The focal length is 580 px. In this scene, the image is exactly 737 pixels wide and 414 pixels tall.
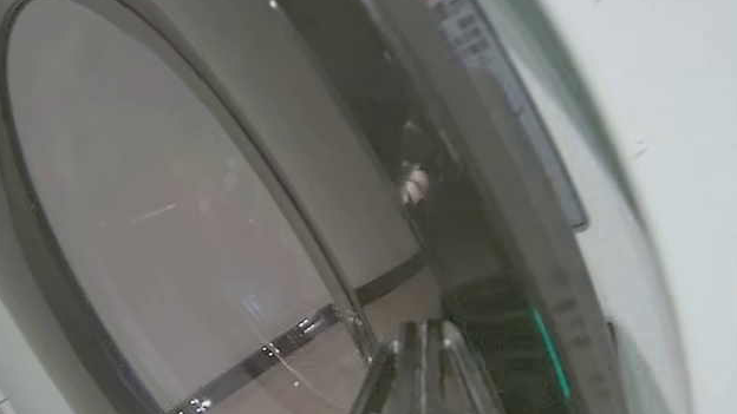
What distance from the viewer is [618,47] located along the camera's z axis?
9.7cm

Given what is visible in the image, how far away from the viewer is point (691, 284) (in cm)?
10.2

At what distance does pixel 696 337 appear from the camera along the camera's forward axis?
4.12 inches

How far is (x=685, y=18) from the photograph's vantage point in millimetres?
88

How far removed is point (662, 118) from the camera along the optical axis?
9.6cm

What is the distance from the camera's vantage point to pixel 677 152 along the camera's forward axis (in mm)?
95

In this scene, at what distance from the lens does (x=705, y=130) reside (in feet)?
0.299
